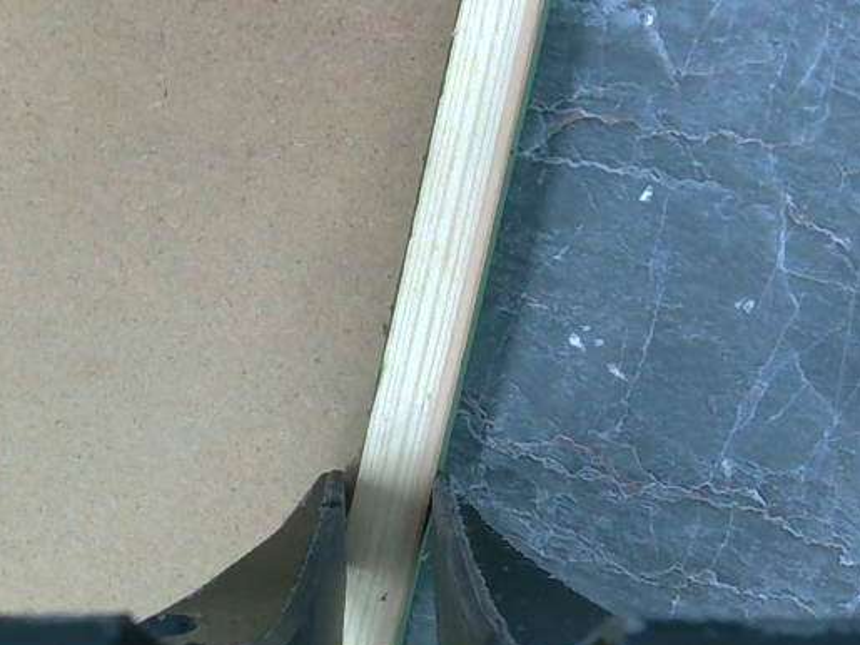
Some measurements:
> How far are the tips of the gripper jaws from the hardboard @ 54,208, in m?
0.098
